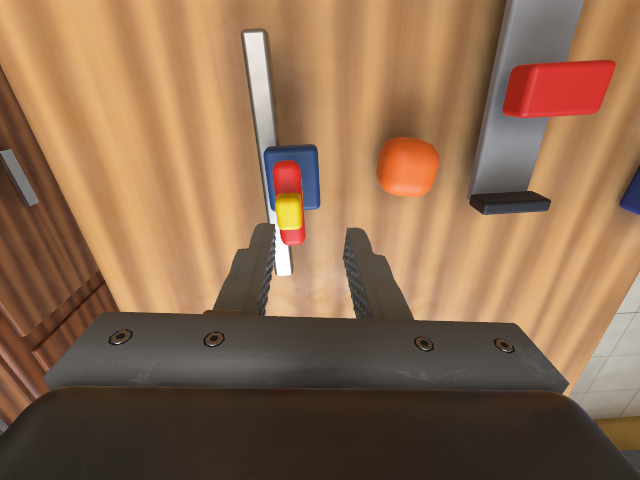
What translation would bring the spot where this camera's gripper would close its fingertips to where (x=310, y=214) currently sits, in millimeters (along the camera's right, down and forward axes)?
(-5, -29, 163)

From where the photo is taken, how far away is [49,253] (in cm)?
83.5

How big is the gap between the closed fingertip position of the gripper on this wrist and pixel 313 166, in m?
0.098

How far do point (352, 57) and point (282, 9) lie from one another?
0.068 metres

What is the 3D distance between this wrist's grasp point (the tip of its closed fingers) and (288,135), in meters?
0.163

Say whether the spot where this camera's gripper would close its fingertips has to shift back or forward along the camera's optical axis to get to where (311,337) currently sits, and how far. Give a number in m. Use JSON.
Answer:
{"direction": "back", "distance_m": 0.093}

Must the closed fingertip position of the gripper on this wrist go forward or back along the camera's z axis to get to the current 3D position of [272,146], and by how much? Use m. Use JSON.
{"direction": "forward", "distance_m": 0.081}

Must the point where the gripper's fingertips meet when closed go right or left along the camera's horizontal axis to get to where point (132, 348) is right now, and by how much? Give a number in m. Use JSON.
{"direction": "left", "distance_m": 0.036}

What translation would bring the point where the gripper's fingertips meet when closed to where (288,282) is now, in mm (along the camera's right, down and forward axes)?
(-35, 53, 206)

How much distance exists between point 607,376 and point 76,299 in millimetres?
2707

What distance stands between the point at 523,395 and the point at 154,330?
0.083 m

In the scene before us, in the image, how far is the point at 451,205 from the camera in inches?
12.97

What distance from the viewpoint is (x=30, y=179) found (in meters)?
0.792

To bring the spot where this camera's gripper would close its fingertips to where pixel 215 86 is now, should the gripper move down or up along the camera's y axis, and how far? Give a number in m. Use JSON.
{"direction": "up", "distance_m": 0.140}

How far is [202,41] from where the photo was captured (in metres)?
0.248

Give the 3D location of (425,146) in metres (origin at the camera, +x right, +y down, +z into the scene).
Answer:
(0.092, -0.082, 0.254)

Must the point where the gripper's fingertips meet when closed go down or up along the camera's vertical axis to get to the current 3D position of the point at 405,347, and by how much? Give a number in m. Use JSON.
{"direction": "down", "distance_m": 0.025}

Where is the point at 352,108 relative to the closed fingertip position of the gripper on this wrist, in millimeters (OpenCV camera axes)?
(36, -126, 114)

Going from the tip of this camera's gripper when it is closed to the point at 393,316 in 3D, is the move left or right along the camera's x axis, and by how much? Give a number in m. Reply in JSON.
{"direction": "right", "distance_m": 0.030}

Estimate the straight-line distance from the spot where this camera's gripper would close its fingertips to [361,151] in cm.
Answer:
16.8
